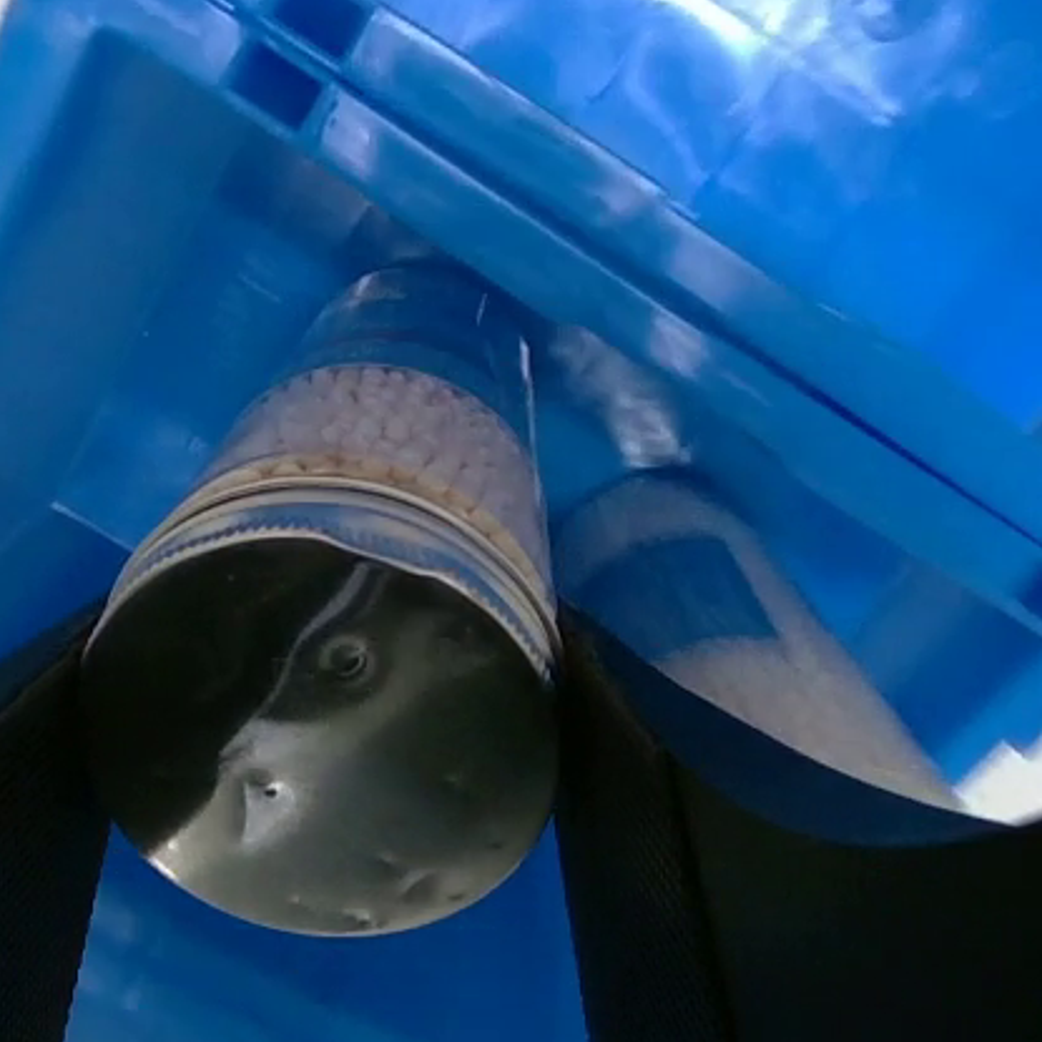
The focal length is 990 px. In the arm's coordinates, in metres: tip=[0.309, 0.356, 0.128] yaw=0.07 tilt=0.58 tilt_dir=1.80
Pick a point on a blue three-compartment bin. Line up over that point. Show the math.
Blue three-compartment bin: at (812, 161)
Where the gripper would land: (338, 611)
Offset right in the picture ≈ 0.095 m
Offset up in the picture ≈ 0.069 m
Picture right, in the arm's axes = (cos(yaw), sin(yaw)) = (cos(0.07), sin(0.07)) = (0.998, 0.070)
Picture up, in the arm's axes = (-sin(yaw), cos(yaw)) = (-0.070, 0.998)
Move = offset right * picture right + offset up * picture up = 0.095 * (0.998, 0.070) + 0.069 * (-0.070, 0.998) = (0.090, 0.076) m
New position = tip + move = (0.309, 0.356) + (0.090, 0.076) = (0.399, 0.432) m
Length of the move = sqrt(0.090^2 + 0.076^2) = 0.118 m
Lined up to begin with (within 0.02 m)? 0.118 >= 0.02, so no
